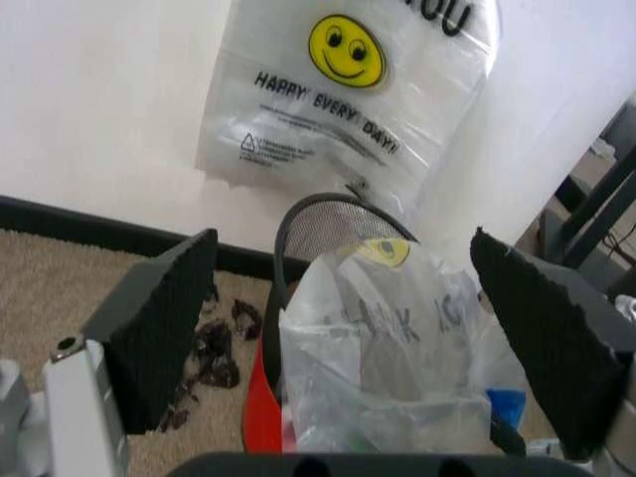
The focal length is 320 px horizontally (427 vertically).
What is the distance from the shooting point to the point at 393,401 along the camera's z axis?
268 millimetres

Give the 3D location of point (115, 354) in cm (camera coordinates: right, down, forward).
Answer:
(-4.2, 1.8, 6.8)

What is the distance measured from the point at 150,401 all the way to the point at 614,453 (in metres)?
0.104

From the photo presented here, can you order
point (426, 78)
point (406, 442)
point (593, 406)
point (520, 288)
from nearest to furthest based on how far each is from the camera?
point (593, 406)
point (520, 288)
point (406, 442)
point (426, 78)

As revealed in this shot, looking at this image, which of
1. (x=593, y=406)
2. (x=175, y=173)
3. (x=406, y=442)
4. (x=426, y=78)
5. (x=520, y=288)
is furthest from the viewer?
(x=175, y=173)

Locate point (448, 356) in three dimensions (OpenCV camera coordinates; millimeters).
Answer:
(135, 88, 331)

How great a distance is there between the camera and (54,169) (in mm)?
478

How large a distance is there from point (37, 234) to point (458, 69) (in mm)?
658

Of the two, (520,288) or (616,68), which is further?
(616,68)

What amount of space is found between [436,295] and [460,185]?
0.306m

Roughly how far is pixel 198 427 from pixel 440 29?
0.510m

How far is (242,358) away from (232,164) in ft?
0.850

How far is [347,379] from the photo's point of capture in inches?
10.22

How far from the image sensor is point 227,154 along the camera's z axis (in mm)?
405

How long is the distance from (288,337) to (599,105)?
64.7cm

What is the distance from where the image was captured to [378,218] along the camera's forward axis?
45.6 cm

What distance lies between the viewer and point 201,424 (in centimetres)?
46.7

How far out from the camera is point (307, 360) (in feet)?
0.821

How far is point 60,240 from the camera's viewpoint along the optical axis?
53.3 cm

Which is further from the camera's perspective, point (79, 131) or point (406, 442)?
point (79, 131)

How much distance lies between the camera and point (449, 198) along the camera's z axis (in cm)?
62.4

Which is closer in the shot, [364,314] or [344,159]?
[364,314]

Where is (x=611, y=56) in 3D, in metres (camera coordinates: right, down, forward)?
(0.469, -0.222, 0.513)
